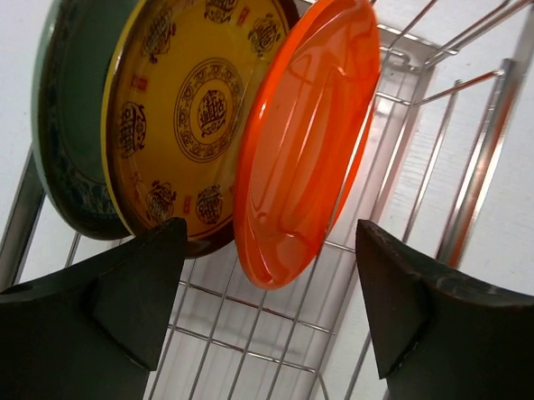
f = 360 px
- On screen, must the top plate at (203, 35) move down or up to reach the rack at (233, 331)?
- down
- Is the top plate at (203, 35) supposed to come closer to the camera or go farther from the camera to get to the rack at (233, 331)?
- farther
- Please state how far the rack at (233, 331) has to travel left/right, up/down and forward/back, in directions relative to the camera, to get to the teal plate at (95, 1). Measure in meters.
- 0.024 m to the left, 0.176 m up and 0.161 m back
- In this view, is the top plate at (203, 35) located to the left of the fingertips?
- yes
